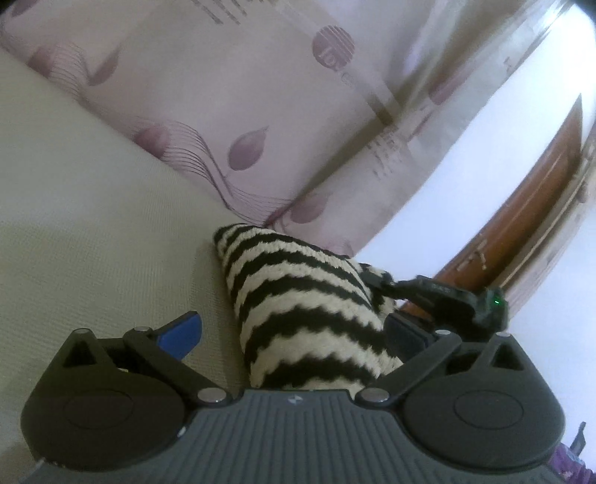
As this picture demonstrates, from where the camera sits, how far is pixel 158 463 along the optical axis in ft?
0.115

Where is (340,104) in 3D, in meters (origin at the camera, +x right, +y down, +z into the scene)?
(0.083, -0.254, 0.431)

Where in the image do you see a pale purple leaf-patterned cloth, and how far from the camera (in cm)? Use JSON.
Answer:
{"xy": [261, 111], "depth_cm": 40.3}

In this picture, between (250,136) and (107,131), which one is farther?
(250,136)

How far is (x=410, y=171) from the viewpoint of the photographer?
0.560 metres

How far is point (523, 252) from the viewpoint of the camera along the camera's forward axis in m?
1.048

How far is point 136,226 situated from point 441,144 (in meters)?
0.619

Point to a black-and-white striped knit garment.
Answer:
(298,298)

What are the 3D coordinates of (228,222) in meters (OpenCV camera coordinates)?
(-0.104, -0.042, 0.435)

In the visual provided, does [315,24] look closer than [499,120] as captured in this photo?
Yes

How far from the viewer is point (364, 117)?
458 mm

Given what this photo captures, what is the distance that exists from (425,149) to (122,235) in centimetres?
58.8

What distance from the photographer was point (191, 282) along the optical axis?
24.8 cm

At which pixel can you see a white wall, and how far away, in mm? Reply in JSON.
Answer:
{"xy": [465, 178], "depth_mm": 660}

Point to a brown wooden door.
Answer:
(528, 204)

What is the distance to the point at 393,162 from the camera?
0.525 metres

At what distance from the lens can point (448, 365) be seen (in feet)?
0.248

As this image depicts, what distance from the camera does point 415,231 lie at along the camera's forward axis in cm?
72.6

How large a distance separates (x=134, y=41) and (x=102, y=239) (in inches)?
10.92

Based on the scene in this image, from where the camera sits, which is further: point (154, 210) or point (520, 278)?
point (520, 278)

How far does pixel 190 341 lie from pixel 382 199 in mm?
555
